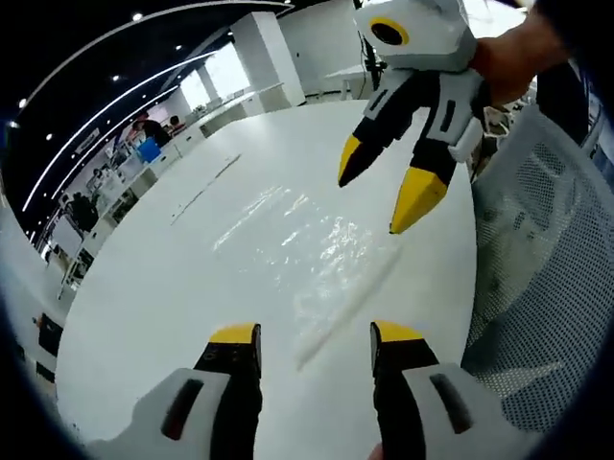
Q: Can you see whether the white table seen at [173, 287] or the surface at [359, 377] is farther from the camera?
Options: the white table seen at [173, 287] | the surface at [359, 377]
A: the white table seen at [173, 287]
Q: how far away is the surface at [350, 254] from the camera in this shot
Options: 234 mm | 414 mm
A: 234 mm
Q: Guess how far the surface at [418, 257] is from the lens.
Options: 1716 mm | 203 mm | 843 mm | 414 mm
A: 203 mm
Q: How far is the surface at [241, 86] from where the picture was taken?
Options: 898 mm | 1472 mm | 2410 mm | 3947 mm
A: 3947 mm
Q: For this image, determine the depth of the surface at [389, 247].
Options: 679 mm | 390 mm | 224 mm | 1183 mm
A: 224 mm
